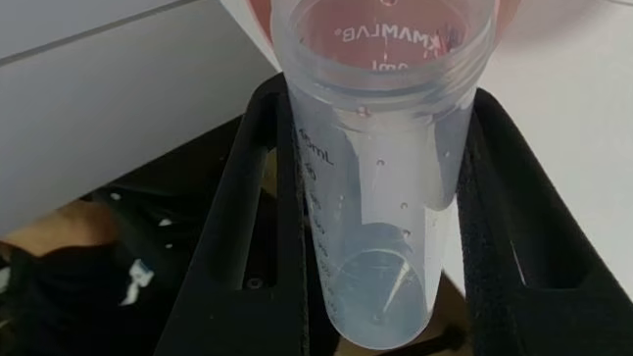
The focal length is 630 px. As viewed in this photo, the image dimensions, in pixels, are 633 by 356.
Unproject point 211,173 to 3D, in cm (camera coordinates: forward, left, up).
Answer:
(104.3, 17.2, 1.0)

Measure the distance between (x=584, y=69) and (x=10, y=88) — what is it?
36.0 cm

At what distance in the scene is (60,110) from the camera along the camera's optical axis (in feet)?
1.654

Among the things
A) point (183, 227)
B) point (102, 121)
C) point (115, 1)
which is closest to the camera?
point (115, 1)

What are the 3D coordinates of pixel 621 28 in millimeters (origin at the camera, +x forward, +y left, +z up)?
(273, -136, 66)

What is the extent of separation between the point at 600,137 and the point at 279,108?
0.237 metres

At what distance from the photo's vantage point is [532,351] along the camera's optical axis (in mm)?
72

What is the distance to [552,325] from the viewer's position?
0.074 m

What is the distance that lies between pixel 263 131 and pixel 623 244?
0.271 m

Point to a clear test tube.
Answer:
(378, 162)

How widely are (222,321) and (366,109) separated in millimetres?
40

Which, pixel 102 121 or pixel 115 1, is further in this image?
pixel 102 121

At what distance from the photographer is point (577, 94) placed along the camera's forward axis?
303 millimetres

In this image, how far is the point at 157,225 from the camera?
3.269ft

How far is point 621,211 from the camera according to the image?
12.46 inches

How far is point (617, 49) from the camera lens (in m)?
0.279

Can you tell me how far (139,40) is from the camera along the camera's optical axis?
0.487 meters
